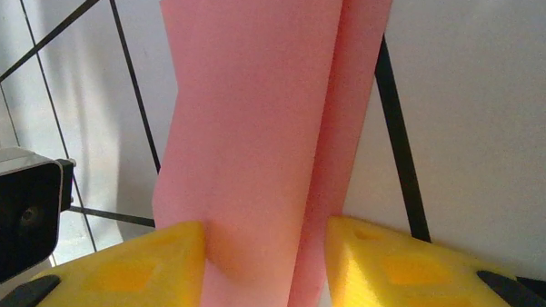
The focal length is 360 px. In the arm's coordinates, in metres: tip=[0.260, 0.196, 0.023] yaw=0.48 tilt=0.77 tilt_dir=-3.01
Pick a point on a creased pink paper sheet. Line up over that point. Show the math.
Creased pink paper sheet: pixel (235, 173)
Where the gripper would land: (262, 238)
Error right in the image ≈ -0.007 m
Error up in the image ≈ 0.017 m
Image right, in the arm's axes = (cos(yaw), sin(yaw)) = (cos(0.48), sin(0.48)) = (0.887, 0.462)
Image up, in the arm's axes = (-sin(yaw), cos(yaw)) = (-0.462, 0.887)
Move = error right * image right + error up * image up = -0.007 * (0.887, 0.462) + 0.017 * (-0.462, 0.887) = (-0.014, 0.012) m
New position = tip + move = (0.260, 0.196) + (-0.014, 0.012) = (0.246, 0.208) m
Distance to move = sqrt((-0.014)^2 + 0.012^2) = 0.018 m
Lined up already (within 0.02 m)? 0.018 < 0.02, so yes
